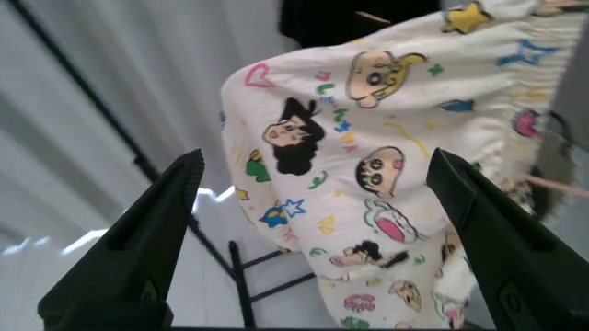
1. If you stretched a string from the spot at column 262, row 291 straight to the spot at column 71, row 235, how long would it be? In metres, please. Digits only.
0.96
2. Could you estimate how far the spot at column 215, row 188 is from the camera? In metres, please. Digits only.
1.44
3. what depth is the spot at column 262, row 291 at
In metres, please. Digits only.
1.14
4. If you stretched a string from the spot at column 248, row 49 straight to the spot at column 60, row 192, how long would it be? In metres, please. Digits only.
0.98
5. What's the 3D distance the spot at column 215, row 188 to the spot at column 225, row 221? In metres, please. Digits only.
0.18
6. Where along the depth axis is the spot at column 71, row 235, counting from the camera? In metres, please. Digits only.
1.37
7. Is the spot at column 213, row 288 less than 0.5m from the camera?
No.
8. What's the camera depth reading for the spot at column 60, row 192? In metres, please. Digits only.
1.22
